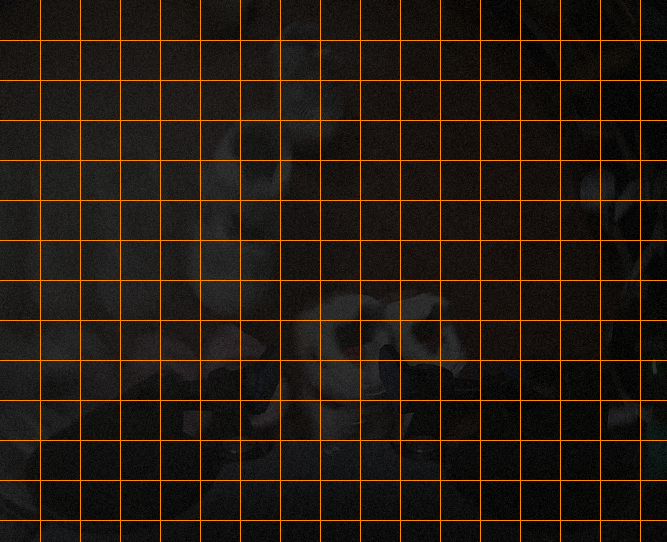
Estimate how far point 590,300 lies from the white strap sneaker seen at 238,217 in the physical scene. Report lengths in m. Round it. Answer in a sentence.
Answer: The 3D distance between the white strap sneaker seen at 238,217 and point 590,300 comes to 0.74 m.
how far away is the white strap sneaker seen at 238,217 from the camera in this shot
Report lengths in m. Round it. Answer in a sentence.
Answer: The white strap sneaker seen at 238,217 appears at a camera distance of 0.20 m.
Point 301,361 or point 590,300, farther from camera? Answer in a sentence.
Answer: Of the pair point 301,361 and point 590,300, the one farther out is point 590,300.
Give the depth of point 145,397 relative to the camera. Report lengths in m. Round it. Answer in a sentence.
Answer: The camera's distance to point 145,397 comes out to 0.08 m.
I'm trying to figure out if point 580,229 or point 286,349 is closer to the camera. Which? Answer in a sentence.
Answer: Of point 580,229 and point 286,349, nearest the camera position is point 286,349.
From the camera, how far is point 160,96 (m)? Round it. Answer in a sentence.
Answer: The distance between the lens and point 160,96 is 0.24 m.
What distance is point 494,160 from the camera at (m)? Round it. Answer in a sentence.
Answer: The estimated depth of point 494,160 from the camera is 0.43 m.
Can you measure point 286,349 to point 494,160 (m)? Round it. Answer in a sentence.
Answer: Point 286,349 and point 494,160 sit about 0.43 m from each other.
